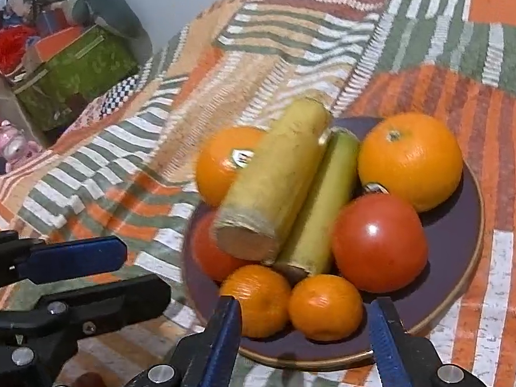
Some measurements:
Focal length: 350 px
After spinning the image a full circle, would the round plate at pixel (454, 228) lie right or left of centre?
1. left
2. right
2.
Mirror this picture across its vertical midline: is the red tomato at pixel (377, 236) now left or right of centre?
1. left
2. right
1.
